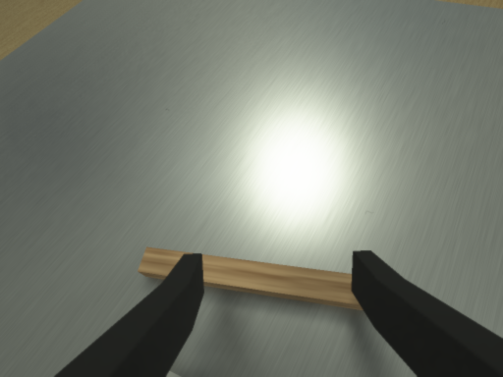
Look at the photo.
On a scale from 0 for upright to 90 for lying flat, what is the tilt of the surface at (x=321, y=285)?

90°

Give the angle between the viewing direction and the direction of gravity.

33°

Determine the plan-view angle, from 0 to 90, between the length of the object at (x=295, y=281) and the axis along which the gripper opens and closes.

11°

